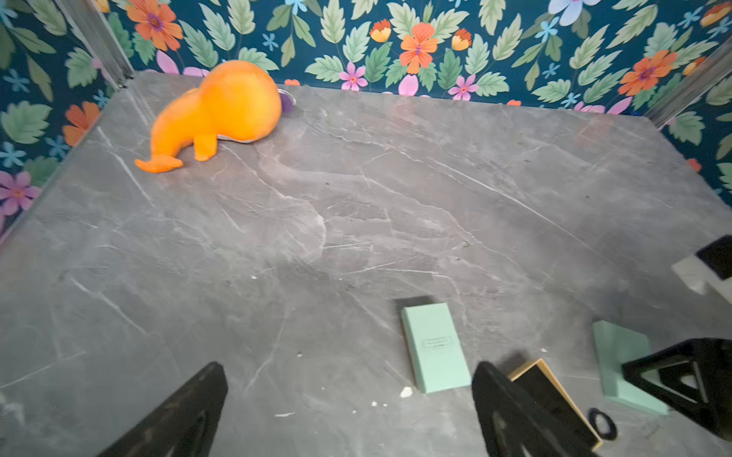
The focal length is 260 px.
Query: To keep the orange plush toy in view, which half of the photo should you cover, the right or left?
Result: right
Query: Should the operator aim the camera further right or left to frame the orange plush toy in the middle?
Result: left
